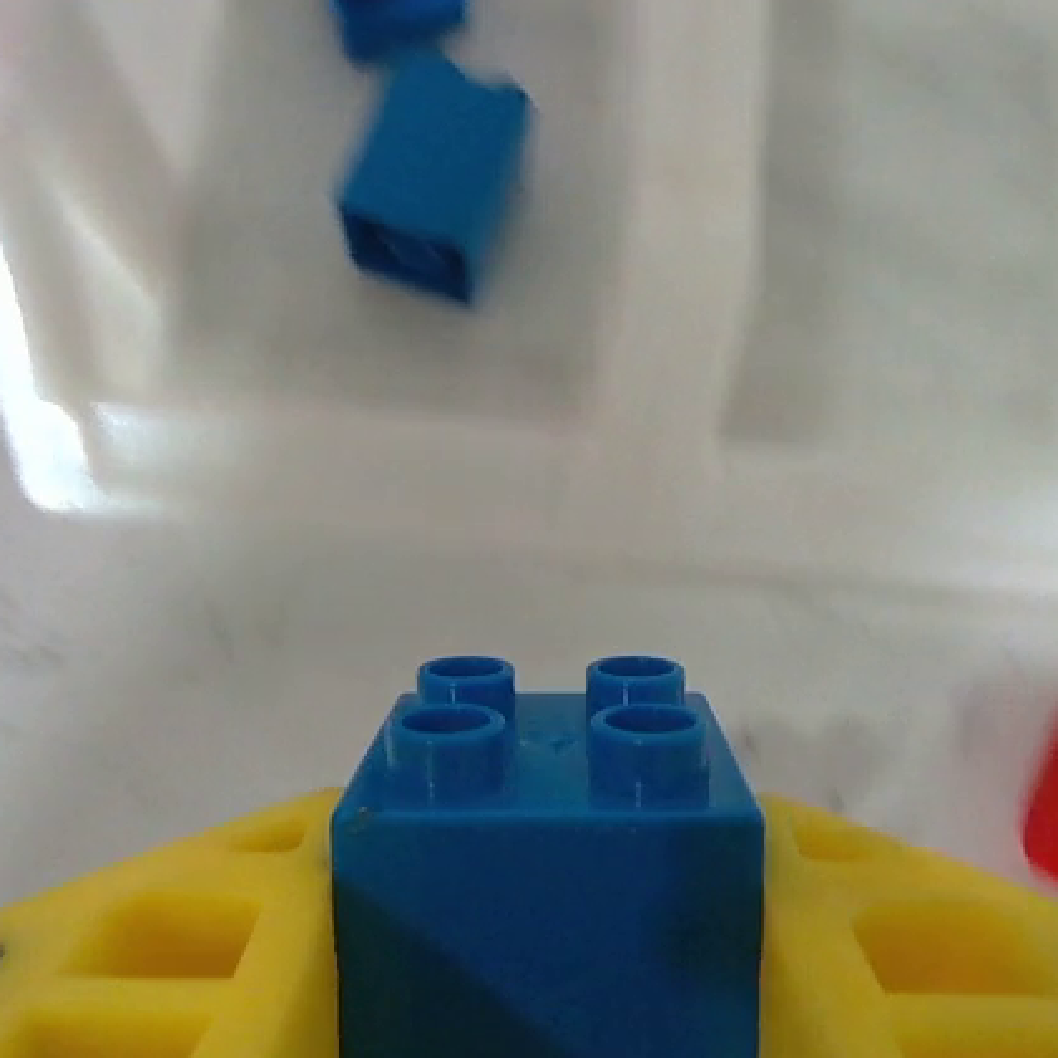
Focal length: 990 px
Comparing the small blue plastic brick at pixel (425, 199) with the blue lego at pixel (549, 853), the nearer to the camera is the blue lego.
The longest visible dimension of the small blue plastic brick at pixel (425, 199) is 0.047 m.
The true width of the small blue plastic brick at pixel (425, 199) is 0.033 m.
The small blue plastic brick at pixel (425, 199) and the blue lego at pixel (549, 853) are 0.168 m apart.
